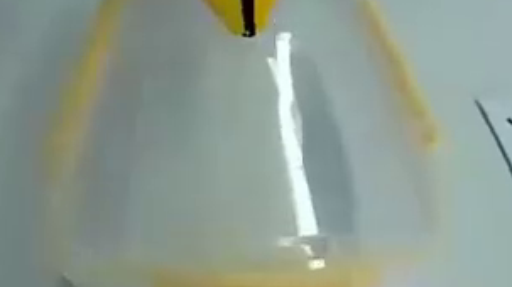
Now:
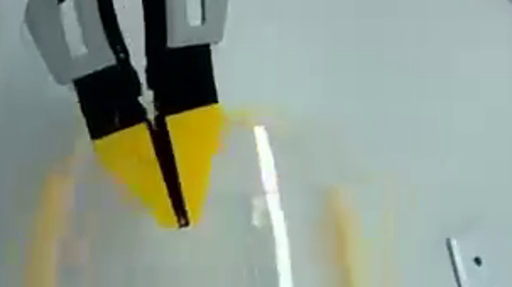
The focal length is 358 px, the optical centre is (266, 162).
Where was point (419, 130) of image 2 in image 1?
[437, 27]
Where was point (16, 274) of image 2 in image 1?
[67, 123]
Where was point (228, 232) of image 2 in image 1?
[275, 79]
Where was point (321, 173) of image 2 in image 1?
[353, 45]
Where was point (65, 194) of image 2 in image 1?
[121, 62]
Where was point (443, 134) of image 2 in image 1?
[460, 32]
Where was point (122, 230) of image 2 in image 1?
[175, 80]
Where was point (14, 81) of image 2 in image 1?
[69, 0]
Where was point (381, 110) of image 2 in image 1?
[400, 11]
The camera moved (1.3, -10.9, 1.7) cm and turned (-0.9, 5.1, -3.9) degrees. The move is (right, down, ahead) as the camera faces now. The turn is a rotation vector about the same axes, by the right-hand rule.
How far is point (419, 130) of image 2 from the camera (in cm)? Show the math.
In image 1: (437, 27)
Lens distortion: too large to triangulate
Depth ~ 33.3 cm
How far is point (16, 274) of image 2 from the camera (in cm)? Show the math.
In image 1: (67, 123)
Lens distortion: too large to triangulate
Depth ~ 17.7 cm
